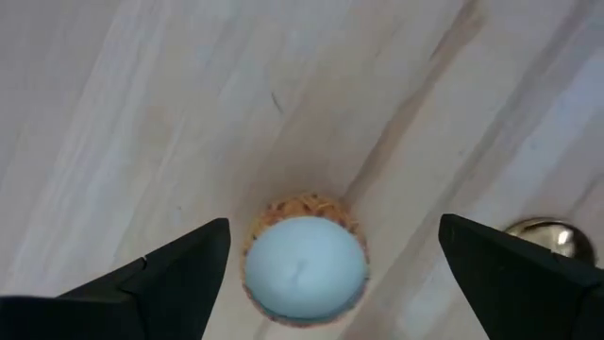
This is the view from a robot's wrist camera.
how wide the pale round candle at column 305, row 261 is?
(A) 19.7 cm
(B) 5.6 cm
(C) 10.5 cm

B

